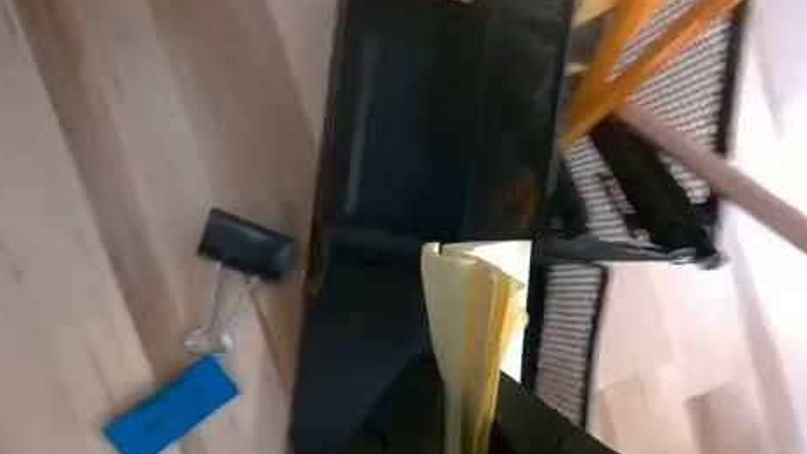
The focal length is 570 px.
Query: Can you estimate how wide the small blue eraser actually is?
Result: I'd estimate 0.018 m.
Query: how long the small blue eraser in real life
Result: That's around 0.047 m.
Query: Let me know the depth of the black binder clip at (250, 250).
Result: The black binder clip at (250, 250) sits about 0.209 m away.
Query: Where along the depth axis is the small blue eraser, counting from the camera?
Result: I'd say 0.205 m.
